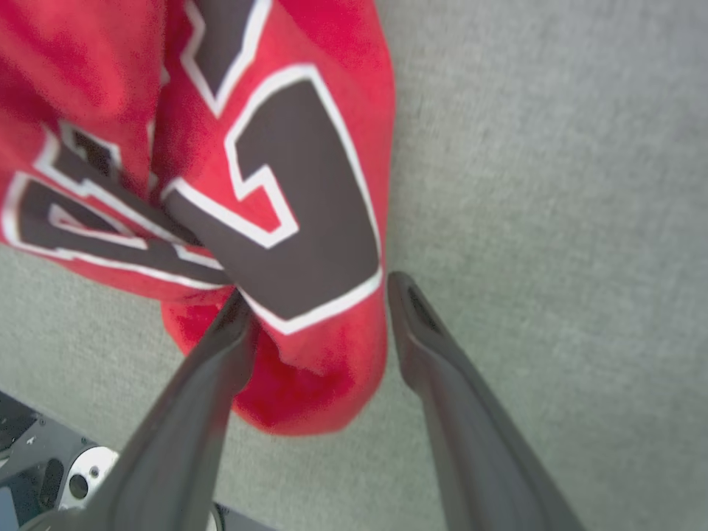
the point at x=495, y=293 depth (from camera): 0.117 metres
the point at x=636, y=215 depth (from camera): 0.113 metres
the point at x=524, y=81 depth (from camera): 0.115 metres
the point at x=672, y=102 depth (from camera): 0.112 metres
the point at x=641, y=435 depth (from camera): 0.116 metres
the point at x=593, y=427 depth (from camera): 0.117 metres
